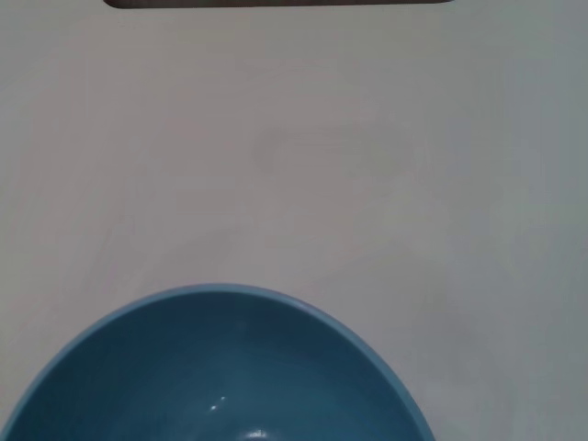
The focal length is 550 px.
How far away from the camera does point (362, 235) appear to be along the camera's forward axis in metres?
0.341

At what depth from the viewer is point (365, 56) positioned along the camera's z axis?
413mm

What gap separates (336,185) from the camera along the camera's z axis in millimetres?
363

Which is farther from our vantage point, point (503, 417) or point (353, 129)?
point (353, 129)

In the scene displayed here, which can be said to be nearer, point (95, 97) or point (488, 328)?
point (488, 328)

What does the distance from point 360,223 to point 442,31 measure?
0.551ft

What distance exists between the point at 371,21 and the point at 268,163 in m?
0.144

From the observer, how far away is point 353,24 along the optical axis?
431 millimetres

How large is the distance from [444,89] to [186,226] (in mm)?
198

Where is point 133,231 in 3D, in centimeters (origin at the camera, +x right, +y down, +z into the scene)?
(-11.2, 0.7, 37.6)

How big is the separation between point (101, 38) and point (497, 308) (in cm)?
38.6

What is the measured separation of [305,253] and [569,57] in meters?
0.223

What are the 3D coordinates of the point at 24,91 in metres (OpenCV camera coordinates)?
(-0.227, -0.107, 0.462)

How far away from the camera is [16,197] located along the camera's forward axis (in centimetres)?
41.1

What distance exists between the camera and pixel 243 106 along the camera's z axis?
413 mm

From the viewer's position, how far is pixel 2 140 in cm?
44.0

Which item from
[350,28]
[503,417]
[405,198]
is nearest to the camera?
[503,417]

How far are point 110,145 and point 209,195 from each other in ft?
0.320

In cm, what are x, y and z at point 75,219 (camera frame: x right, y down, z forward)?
(-15.7, -0.2, 39.1)

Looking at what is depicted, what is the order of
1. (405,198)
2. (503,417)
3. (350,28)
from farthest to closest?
(350,28) > (405,198) > (503,417)

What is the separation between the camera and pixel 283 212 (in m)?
0.360

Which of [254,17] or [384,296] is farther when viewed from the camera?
[254,17]

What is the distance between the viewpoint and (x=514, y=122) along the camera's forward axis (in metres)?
0.360
